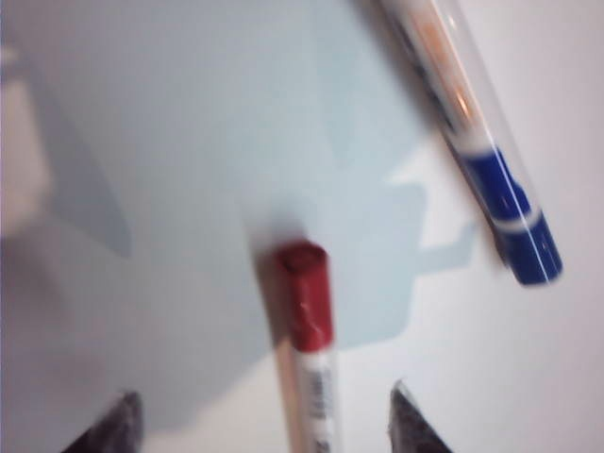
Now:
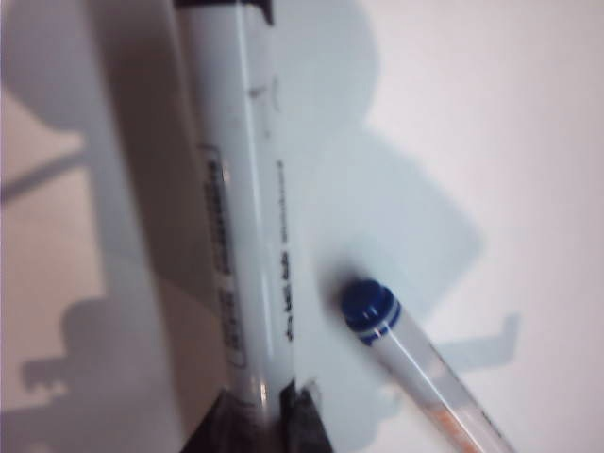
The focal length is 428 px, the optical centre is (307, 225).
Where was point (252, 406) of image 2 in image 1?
moved
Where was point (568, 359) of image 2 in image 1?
[569, 37]
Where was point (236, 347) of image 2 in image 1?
moved
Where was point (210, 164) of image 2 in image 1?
moved
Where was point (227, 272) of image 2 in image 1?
moved
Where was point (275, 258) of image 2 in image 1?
moved
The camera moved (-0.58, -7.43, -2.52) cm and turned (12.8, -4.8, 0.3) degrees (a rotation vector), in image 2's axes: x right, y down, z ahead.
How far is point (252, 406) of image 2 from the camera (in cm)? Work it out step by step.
Match in image 1: it moved, so can't triangulate
Depth by eye ≈ 8.4 cm
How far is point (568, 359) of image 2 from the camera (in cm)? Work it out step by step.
Match in image 1: (569, 37)
Lens distortion: small
Without the rotation = (569, 37) rotated by (-12.8, 4.8, -0.3) degrees = (599, 134)
Disparity in y = 134 − 359 = -225 px
Pixels from centre = 134 − 225 = -91 px
Depth = (focal length × move down − pixels from centre × move ahead) / disparity = (428 × (-7.43) − (-91) × (-2.52)) / (-225) = (-3180.04 − 229.32) / (-225) = -3409.36 / (-225) = 15.2 cm
